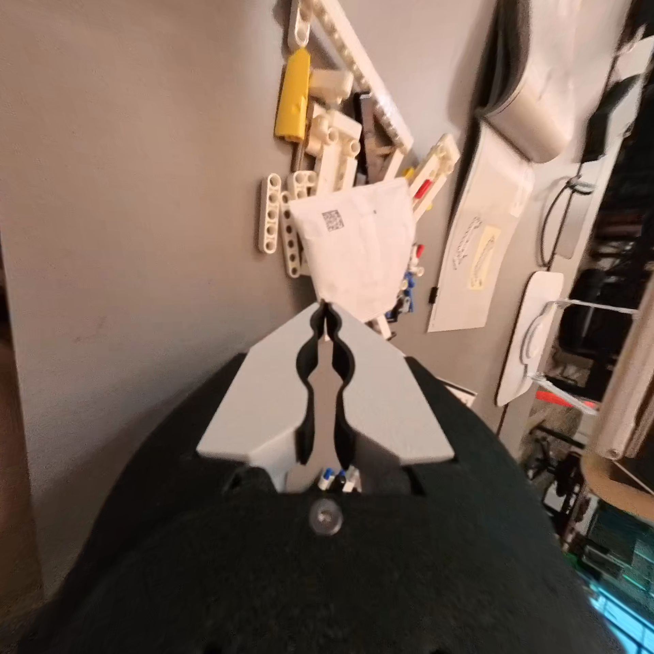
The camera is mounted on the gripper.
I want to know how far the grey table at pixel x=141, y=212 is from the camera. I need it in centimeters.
Approximately 11.9 cm.
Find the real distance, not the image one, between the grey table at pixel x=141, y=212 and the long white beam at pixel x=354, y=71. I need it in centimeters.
Around 13.4 cm, point to point.
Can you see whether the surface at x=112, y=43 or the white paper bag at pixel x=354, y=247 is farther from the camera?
My answer is the white paper bag at pixel x=354, y=247.
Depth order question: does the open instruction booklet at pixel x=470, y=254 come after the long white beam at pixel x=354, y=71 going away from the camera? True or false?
True
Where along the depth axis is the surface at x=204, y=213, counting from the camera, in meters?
Depth: 0.134 m.
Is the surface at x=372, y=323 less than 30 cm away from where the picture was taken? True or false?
True
